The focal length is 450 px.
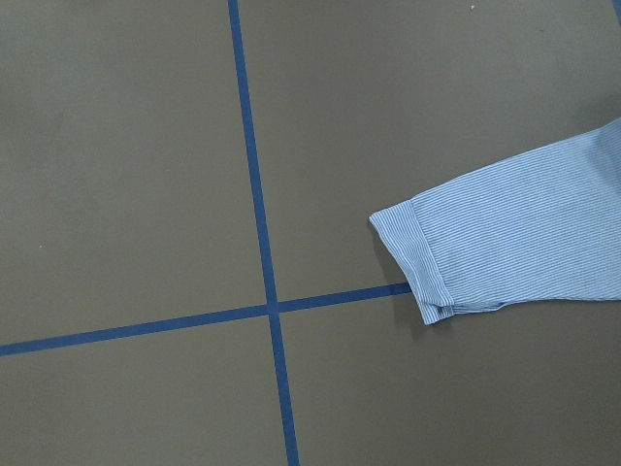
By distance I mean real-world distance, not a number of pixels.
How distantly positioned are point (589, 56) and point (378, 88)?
21.7 centimetres

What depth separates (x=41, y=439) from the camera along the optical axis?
0.407m

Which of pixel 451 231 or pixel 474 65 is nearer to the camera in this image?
pixel 451 231

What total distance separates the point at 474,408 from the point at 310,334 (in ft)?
0.524

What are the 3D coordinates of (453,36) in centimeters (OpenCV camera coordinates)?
(14.7, -20.6, 46.5)

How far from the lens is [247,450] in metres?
0.401

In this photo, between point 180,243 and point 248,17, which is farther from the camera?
point 248,17

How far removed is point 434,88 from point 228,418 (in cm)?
37.4

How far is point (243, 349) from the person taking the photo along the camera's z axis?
41.6 centimetres

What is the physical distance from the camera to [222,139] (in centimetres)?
45.2

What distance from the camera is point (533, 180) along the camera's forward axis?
0.435 meters

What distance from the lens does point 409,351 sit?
1.351 ft

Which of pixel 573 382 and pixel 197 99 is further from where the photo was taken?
pixel 197 99

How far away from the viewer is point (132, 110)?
46.0 cm

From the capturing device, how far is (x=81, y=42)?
0.475 m

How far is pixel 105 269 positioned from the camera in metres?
0.432

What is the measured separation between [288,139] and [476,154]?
186mm

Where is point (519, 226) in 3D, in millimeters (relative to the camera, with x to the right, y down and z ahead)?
(198, -9, 427)

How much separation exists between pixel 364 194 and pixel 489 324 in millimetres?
167

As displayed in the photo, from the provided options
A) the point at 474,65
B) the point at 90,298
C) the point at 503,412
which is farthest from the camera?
the point at 474,65

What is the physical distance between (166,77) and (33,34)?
0.156 meters

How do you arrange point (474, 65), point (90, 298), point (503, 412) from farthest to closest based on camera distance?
point (474, 65) > point (90, 298) > point (503, 412)

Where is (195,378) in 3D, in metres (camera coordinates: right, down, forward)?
(-0.106, 0.130, 0.412)
